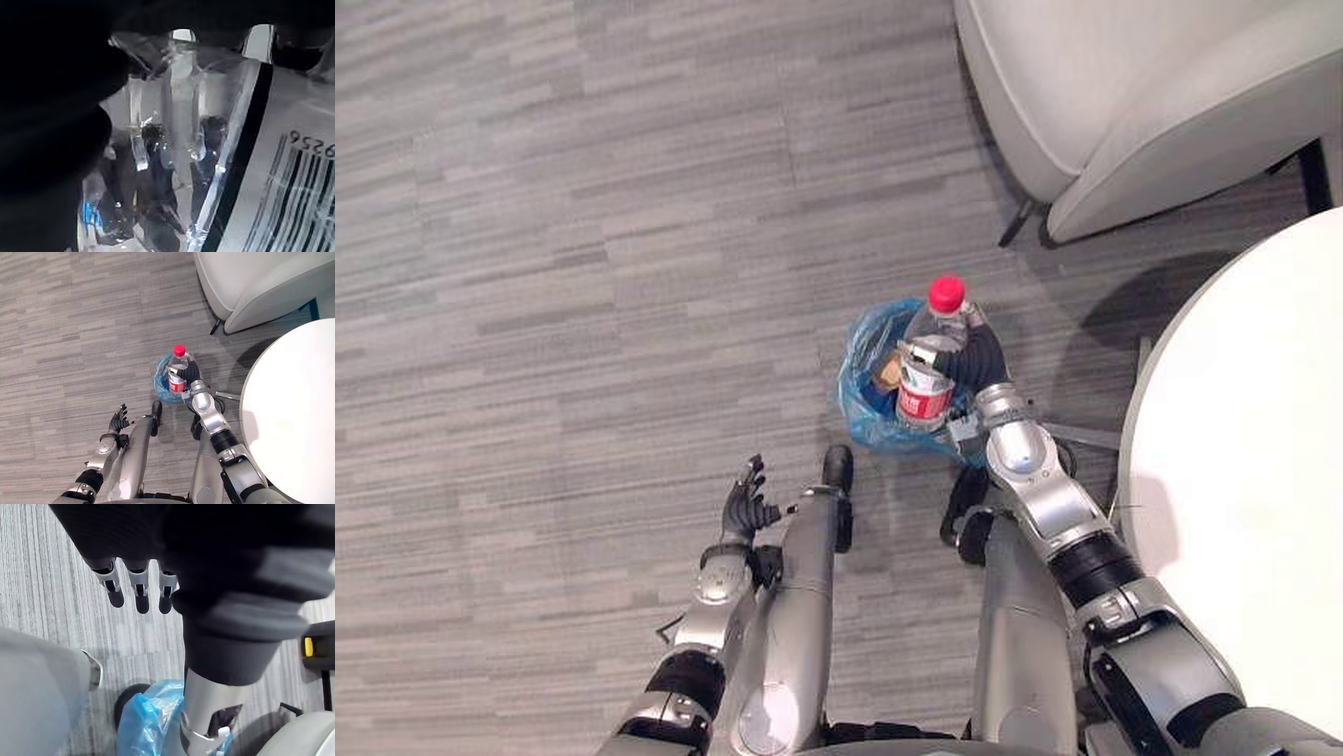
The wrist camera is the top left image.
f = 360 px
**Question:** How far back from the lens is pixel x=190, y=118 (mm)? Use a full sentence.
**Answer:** The range from the camera to pixel x=190, y=118 is 84 mm.

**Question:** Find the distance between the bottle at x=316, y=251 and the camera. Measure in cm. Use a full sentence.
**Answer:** From where the picture was taken, the bottle at x=316, y=251 is about 7.2 cm away.

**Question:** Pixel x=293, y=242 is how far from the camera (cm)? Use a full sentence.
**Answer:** Relative to the camera, pixel x=293, y=242 sits at a depth of 7.3 cm.

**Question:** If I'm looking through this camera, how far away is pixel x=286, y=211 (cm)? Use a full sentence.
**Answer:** Relative to the camera, pixel x=286, y=211 sits at a depth of 7.4 cm.

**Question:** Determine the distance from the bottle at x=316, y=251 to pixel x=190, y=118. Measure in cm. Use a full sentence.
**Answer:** The Euclidean distance from the bottle at x=316, y=251 to pixel x=190, y=118 measures 3.9 cm.

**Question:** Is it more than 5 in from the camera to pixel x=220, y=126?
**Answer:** Nope

